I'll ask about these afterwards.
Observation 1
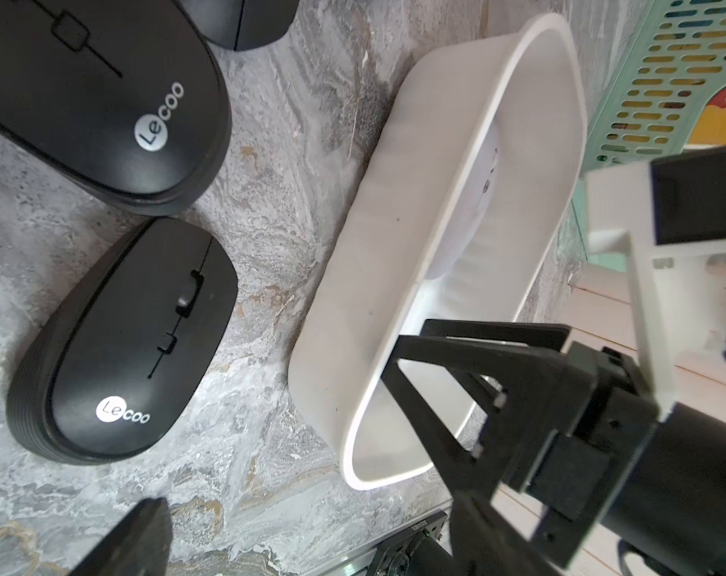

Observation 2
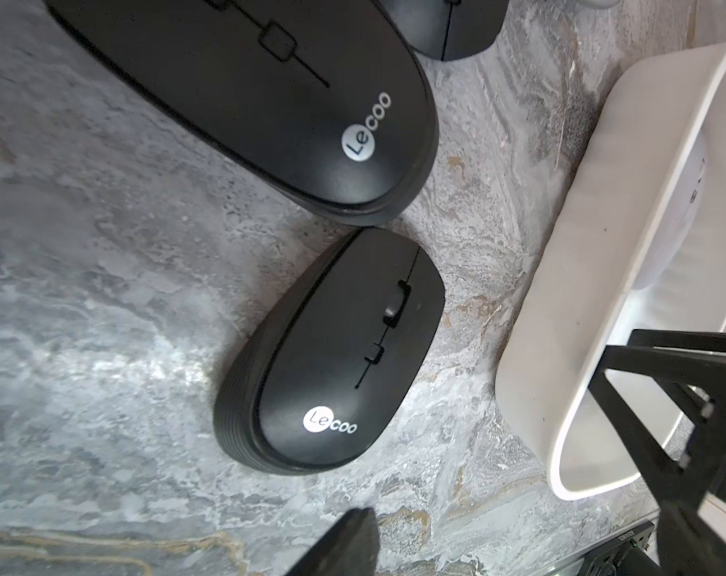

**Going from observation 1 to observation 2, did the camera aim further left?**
yes

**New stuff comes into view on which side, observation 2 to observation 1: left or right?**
right

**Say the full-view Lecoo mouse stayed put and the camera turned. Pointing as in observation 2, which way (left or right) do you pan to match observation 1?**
right

